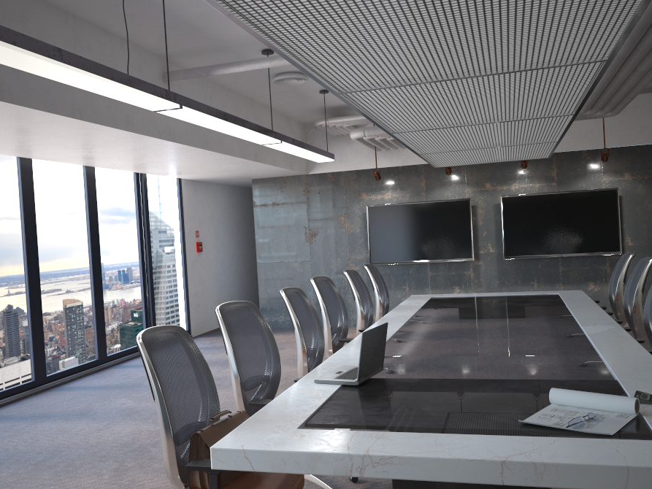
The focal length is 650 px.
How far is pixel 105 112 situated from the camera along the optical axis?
17.3 ft

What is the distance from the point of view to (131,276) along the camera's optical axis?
898cm

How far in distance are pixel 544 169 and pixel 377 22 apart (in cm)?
792

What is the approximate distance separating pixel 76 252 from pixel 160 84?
276 centimetres

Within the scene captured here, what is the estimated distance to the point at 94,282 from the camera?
8153mm

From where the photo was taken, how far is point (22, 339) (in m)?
6.91

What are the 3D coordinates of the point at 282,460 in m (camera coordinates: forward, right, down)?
(2.43, -0.16, 0.81)

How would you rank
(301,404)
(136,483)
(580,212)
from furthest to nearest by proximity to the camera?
(580,212), (136,483), (301,404)

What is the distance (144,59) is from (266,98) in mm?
2640

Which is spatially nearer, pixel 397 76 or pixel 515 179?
pixel 397 76

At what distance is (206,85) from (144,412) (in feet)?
11.7

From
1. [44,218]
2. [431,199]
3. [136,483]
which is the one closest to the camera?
[136,483]

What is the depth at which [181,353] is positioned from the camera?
119 inches

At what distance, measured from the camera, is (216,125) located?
5081mm

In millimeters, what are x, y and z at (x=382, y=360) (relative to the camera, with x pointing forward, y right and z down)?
(3676, 318, 660)

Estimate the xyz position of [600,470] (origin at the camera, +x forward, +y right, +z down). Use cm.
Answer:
(213, 90, 74)

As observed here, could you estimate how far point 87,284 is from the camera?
317 inches

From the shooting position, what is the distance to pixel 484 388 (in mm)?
3200

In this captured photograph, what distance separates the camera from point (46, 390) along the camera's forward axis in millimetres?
7083

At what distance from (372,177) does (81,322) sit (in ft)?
16.2

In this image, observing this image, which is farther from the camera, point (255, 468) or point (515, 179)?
point (515, 179)

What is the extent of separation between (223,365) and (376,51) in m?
5.90

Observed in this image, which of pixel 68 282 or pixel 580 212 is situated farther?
pixel 580 212
